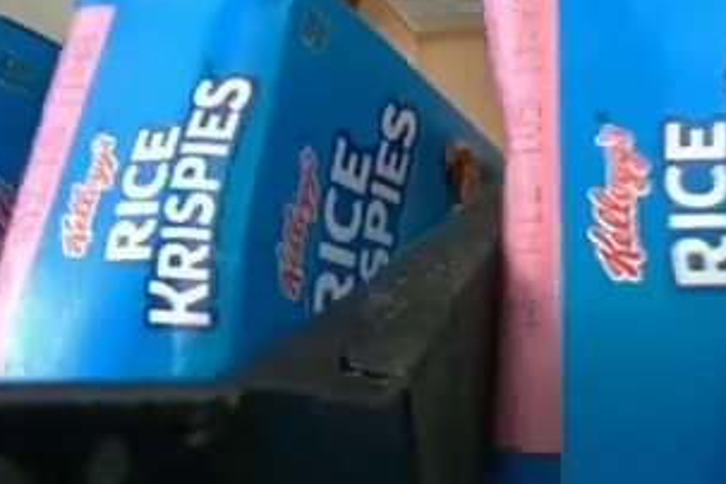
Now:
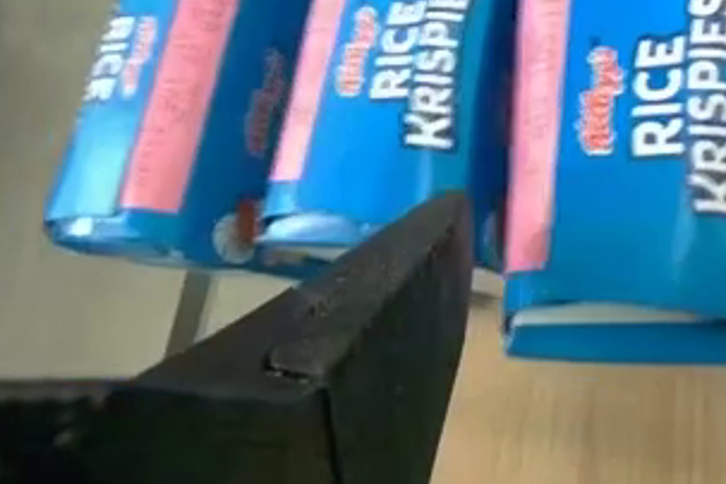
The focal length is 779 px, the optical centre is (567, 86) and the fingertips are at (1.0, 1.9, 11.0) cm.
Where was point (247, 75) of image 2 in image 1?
out of view
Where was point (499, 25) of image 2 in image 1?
[274, 160]
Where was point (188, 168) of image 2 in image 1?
out of view
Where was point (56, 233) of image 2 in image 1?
out of view
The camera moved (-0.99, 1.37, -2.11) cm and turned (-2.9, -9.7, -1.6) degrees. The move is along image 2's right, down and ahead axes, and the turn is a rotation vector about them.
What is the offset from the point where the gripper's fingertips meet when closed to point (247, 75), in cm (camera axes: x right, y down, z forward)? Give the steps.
In image 1: out of view, so can't triangulate
Estimated depth ≈ 15.6 cm
Right of the camera = (x − centre x) × depth ÷ focal length = (247 − 567) × 15.6 ÷ 779 = -6.4 cm
Down from the camera = (y − centre y) × depth ÷ focal length = (75 − 86) × 15.6 ÷ 779 = -0.2 cm
From the fingertips = (right, down, depth) − fingertips = (-6.4, -0.2, 15.6) − (1.0, 1.9, 11.0) = (-7.4, -2.1, 4.6) cm
Between the fingers? no
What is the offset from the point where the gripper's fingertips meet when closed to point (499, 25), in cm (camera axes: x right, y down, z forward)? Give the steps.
In image 1: (274, 160)
Lens distortion: small
Corrected for the turn = (274, 160) rotated by (2.9, 9.7, 1.6) degrees = (416, 112)
Disparity in y = 112 − 25 = 87 px
Pixels from centre = 112 − 86 = 26 px
Depth = (focal length × move down − pixels from centre × move ahead) ÷ disparity = (779 × 1.37 − 26 × (-2.11)) ÷ 87 = (1067.23 − (-54.86)) ÷ 87 = 1122.09 ÷ 87 = 12.9 cm
Right of the camera = (x − centre x) × depth ÷ focal length = (499 − 567) × 12.9 ÷ 779 = -1.1 cm
Down from the camera = (y − centre y) × depth ÷ focal length = (25 − 86) × 12.9 ÷ 779 = -1.0 cm
From the fingertips = (right, down, depth) − fingertips = (-1.1, -1.0, 12.9) − (1.0, 1.9, 11.0) = (-2.1, -2.9, 1.9) cm
Between the fingers? no
